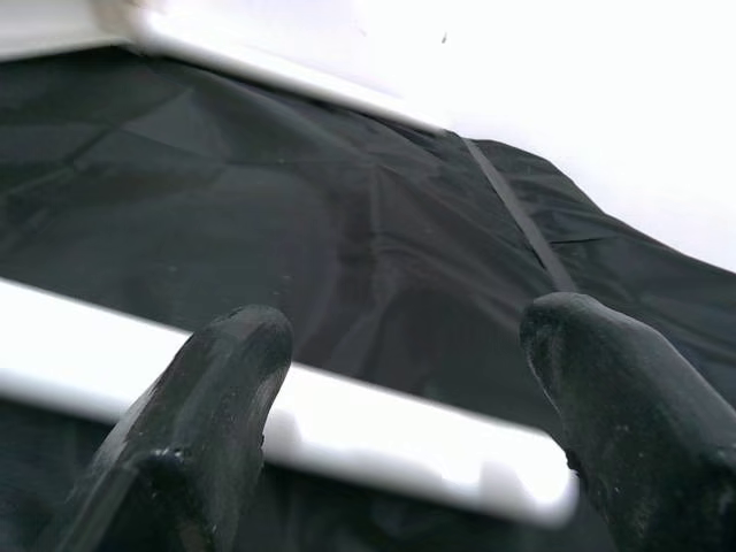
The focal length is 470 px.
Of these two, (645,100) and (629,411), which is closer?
(629,411)

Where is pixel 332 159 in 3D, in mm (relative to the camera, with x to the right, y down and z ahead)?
(-28, -88, 370)

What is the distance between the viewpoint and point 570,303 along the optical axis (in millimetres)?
88

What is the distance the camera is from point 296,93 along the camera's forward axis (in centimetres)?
56.6

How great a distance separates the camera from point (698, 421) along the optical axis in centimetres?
5.8

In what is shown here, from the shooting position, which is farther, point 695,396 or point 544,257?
point 544,257

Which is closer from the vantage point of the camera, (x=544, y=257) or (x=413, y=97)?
(x=544, y=257)

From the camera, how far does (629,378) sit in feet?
0.221

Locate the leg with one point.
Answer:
[344, 430]

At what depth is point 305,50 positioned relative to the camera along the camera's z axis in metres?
0.584

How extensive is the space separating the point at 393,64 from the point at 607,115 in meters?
0.290

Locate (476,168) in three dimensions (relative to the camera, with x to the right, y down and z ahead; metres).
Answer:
(0.116, -0.109, 0.497)

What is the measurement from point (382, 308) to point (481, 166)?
1.128 feet

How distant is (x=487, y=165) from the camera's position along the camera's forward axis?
20.82 inches

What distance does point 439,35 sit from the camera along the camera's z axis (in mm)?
578

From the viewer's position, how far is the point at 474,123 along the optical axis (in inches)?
24.68

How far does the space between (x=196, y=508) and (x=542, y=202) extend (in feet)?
1.462
